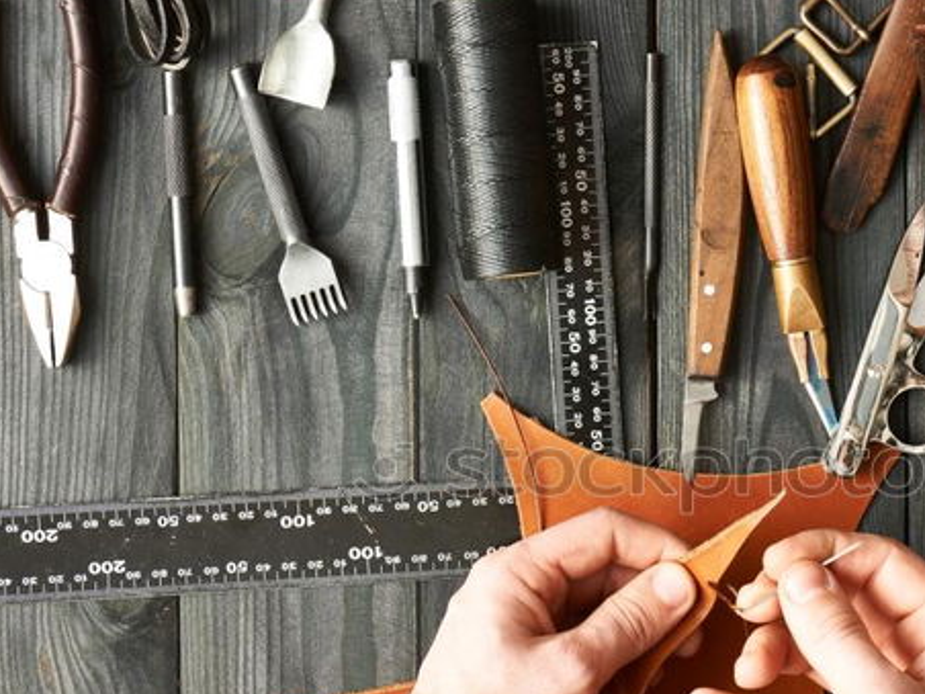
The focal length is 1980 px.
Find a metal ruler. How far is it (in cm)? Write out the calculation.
Location: (582, 252)
Edge pixels: (569, 44), (590, 449)
Size in the image = √((590 − 569)² + (449 − 44)²) = 406 px
Actual size ≈ 15.7 cm
Depth = focal length × actual size / size in the image = 1980 × 15.7 / 406 = 76.6 cm
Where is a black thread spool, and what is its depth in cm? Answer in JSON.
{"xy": [496, 134], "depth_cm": 74.3}
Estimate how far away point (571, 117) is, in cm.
76.7
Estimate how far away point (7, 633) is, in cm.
77.8
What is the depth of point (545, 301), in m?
0.773
